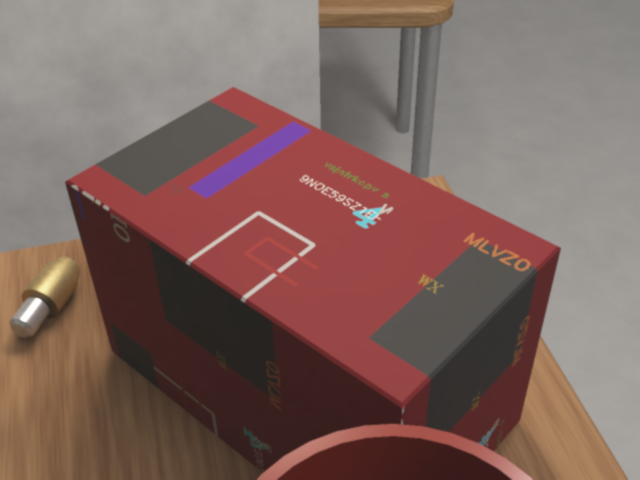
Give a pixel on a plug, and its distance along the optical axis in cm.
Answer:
[45, 295], 31.0 cm

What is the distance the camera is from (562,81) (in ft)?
5.942

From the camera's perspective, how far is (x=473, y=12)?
6.746 feet

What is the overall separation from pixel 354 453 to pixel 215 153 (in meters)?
0.119

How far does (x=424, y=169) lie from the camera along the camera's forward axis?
126.2 cm

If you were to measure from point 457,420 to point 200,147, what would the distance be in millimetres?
115

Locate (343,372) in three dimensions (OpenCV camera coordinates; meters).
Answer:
(0.006, 0.031, 0.199)

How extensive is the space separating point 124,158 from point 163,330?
5.5cm

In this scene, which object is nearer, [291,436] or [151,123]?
[291,436]

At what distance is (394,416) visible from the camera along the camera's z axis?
193mm

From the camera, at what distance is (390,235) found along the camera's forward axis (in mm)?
232

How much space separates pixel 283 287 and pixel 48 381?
4.88 inches

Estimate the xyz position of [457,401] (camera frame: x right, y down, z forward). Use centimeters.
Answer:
(3.6, 4.2, 21.8)

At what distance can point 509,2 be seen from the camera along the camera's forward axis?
2093 millimetres

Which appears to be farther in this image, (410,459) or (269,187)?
(269,187)

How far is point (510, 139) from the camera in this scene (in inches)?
65.08

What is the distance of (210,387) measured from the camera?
0.260 m
